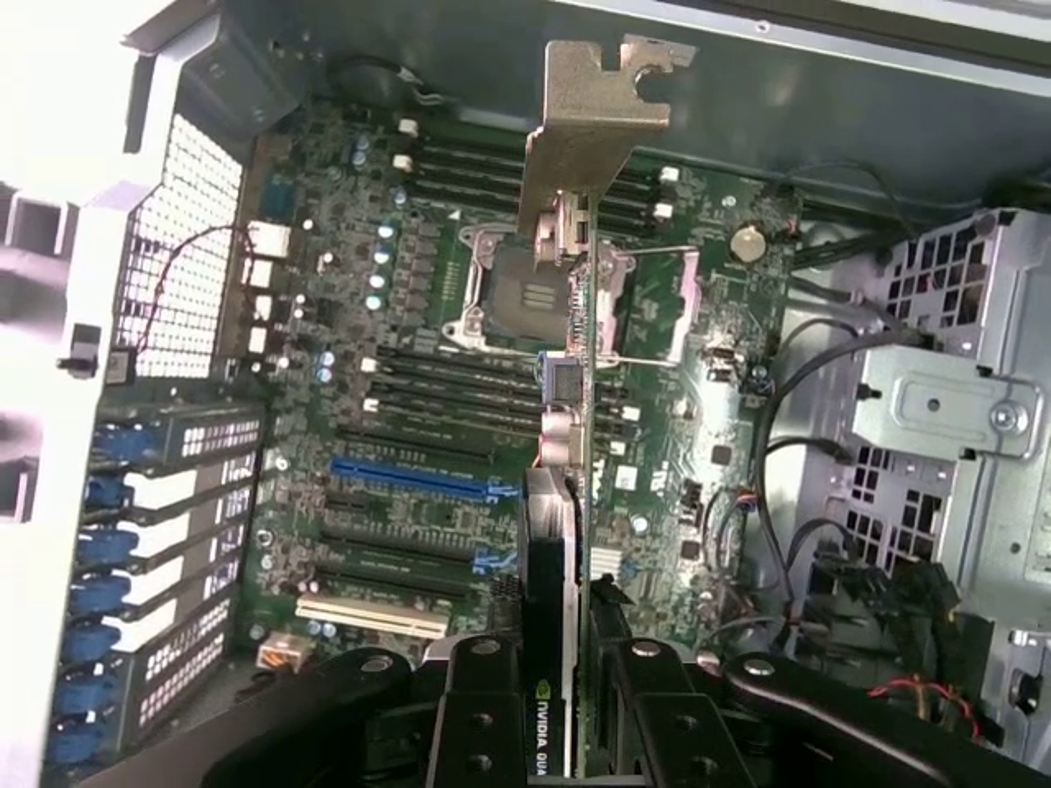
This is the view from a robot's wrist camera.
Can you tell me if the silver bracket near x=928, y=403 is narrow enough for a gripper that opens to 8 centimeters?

Yes.

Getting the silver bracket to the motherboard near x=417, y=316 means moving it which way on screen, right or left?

Left.

